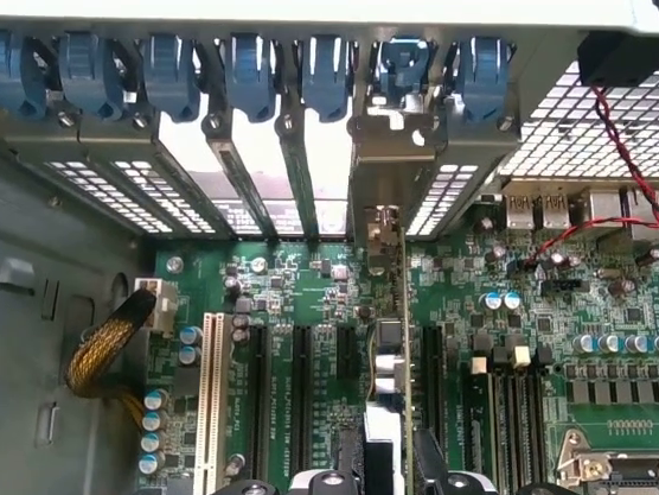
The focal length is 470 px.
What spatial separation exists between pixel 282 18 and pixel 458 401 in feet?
0.604

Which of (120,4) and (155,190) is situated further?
(155,190)

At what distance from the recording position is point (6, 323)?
144 millimetres

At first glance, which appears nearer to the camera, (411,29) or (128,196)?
(411,29)

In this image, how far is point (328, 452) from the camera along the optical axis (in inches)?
8.35

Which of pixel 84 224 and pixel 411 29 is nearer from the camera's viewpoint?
pixel 411 29

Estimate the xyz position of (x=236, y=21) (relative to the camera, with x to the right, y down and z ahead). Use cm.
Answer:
(-1.8, -4.4, 9.4)

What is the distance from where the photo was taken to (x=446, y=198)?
6.80 inches

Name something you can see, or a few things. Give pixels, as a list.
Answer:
- gpu [389, 356]

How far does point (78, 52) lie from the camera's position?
0.118 meters

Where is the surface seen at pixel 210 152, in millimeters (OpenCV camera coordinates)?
(-36, -29, 144)

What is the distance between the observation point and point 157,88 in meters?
0.121

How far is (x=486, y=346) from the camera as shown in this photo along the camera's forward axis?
0.716 ft

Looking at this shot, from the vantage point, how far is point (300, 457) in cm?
21.1

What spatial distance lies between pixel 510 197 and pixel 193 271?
158 mm

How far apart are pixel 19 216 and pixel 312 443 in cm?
14.9

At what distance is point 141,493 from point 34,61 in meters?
0.175

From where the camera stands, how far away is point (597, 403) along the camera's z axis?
0.210 meters
